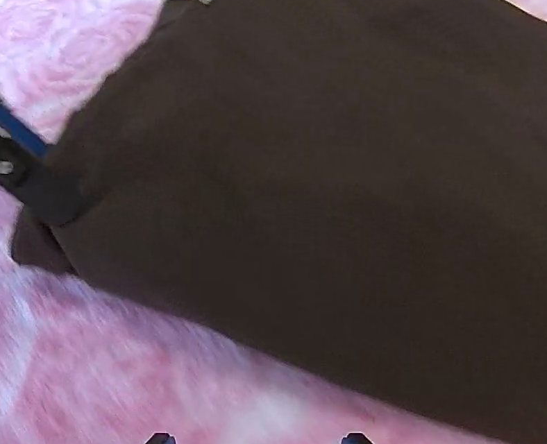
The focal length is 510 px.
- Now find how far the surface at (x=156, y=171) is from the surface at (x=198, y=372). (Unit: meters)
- Close to 0.101 m.
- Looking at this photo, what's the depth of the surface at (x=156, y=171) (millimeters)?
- 250 mm.
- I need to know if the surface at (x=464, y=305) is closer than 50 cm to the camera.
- Yes.
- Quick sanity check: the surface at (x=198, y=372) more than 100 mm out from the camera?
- Yes.
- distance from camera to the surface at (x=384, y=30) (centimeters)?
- 30.6 cm, roughly.
